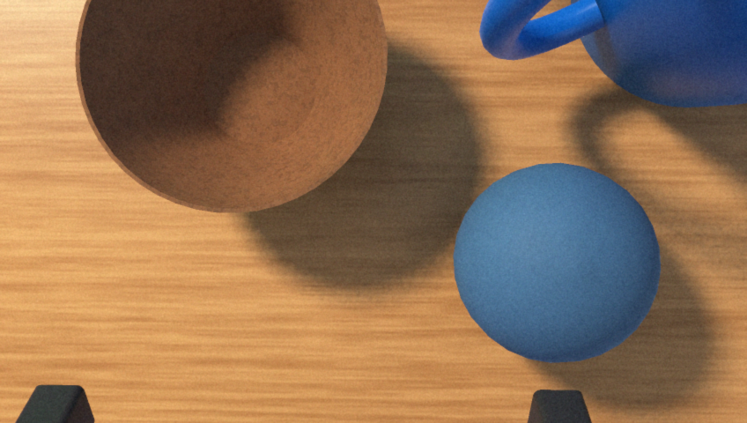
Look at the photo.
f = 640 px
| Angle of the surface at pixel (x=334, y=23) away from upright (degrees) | 31 |
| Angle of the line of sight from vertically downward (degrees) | 2 |
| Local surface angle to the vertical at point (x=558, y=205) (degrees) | 53 |
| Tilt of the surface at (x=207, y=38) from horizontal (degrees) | 54 |
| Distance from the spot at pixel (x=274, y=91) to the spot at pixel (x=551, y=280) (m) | 0.110 |
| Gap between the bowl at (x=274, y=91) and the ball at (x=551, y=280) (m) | 0.037 |
